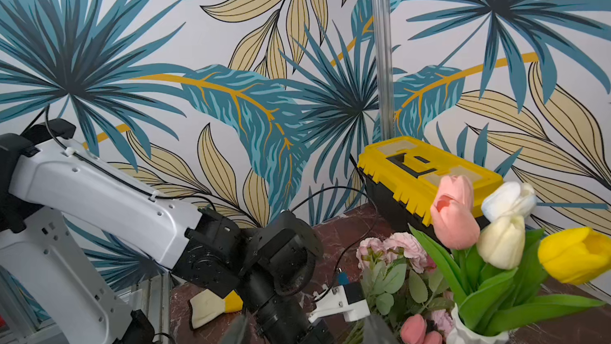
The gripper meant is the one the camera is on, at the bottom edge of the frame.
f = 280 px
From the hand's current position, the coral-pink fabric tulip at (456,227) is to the right.
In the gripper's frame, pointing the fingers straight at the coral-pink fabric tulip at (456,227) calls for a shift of 12.1 cm to the right and 5.2 cm down.
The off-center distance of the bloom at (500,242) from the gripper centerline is 15.8 cm to the right.
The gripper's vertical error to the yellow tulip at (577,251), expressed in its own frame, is 4.5 cm down.
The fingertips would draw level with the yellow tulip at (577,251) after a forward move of 8.7 cm.
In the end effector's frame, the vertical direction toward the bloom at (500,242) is down.
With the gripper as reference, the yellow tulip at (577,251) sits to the right.
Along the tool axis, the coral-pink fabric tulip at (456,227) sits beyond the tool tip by 12.1 cm.
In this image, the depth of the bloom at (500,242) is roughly 22.7 cm.
